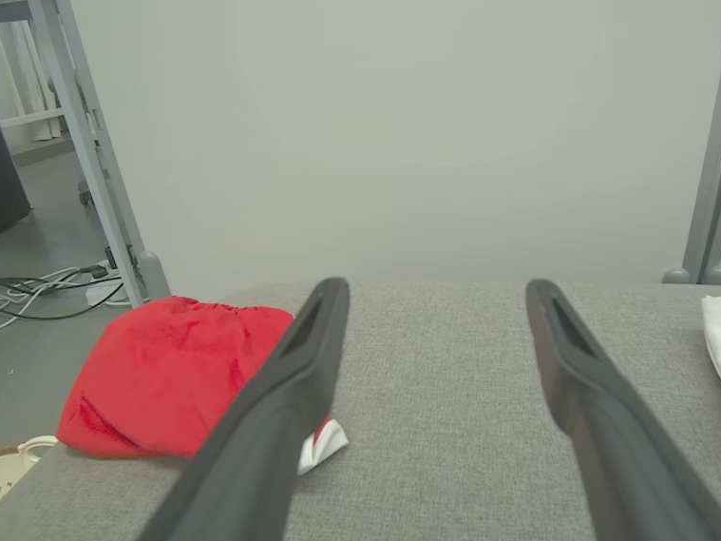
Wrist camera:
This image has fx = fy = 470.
ok so the folded red cloth located at (159, 388) and the spot at pixel (229, 22), which one is further away from the camera in this shot
the spot at pixel (229, 22)
Give me the range from the camera to the spot at pixel (15, 62).
307.9 centimetres
Which of the spot at pixel (502, 68) and the spot at pixel (390, 202) is at the front, depth-wise?
the spot at pixel (502, 68)
If you measured from the camera, would the spot at pixel (34, 125) or the spot at pixel (35, 479) be closer?
the spot at pixel (35, 479)
The spot at pixel (46, 490) is how far from the camera?
32.6 centimetres
Next, the distance between the folded red cloth located at (159, 388) and the spot at pixel (34, 125).
355.4 centimetres
